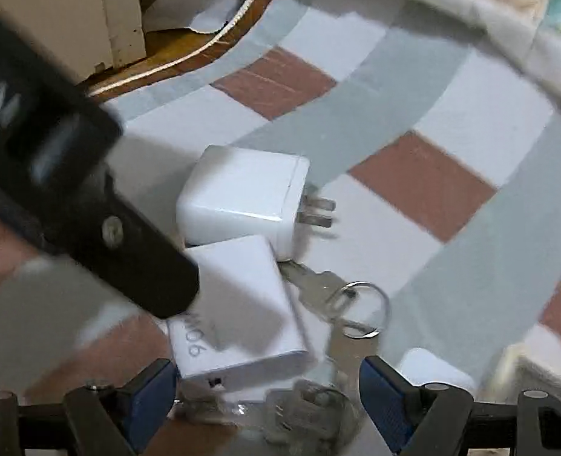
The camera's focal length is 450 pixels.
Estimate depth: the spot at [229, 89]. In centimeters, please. 31.2 centimeters
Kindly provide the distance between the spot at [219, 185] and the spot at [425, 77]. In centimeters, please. 18.3 centimeters
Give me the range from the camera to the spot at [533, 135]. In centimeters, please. 26.6 centimeters
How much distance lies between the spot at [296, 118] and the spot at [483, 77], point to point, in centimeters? 13.5 centimeters
